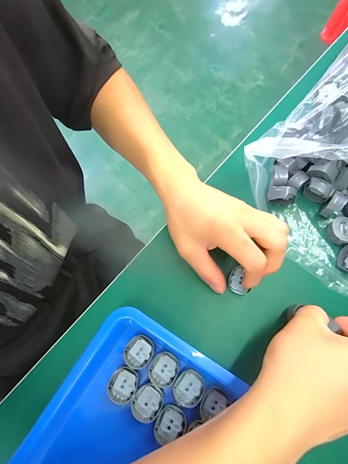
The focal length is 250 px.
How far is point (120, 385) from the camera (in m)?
0.220
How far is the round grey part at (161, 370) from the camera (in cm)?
22.4
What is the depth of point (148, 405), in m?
0.214
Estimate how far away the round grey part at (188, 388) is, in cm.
21.8
